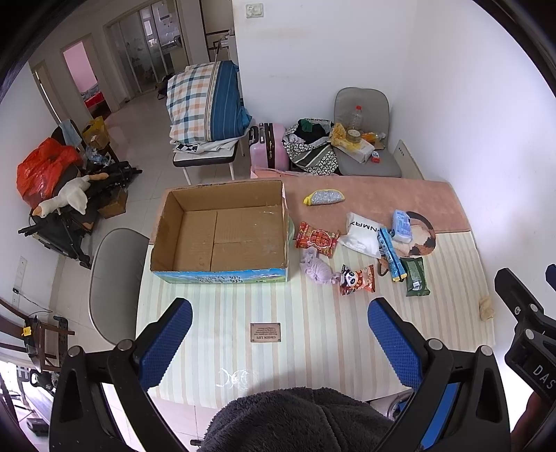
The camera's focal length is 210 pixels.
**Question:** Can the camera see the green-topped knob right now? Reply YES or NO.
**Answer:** NO

